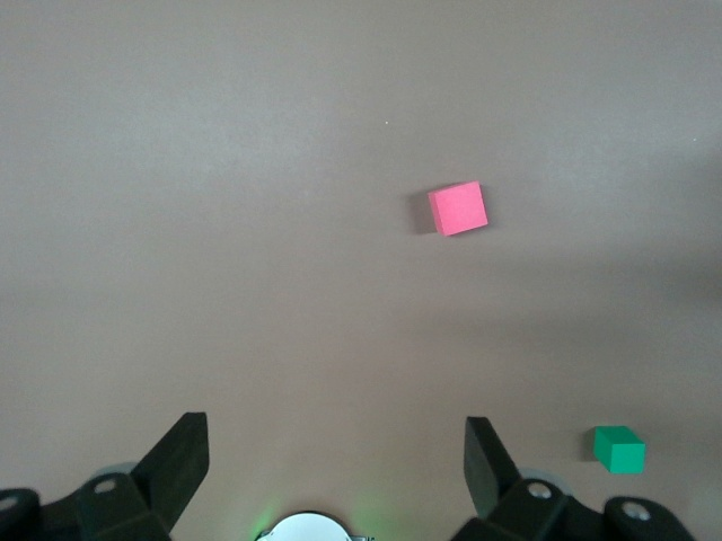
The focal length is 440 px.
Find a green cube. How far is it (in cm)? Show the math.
Location: (617, 448)
Endpoints: (619, 426), (619, 472)
Size in the image = 472 − 426 = 46 px
Real size ≈ 6.9 cm
Distance = focal length × real size / size in the image = 440 × 6.9 / 46 = 66.0 cm
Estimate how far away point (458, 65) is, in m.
0.594
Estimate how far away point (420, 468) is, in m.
0.713
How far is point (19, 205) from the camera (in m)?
0.638
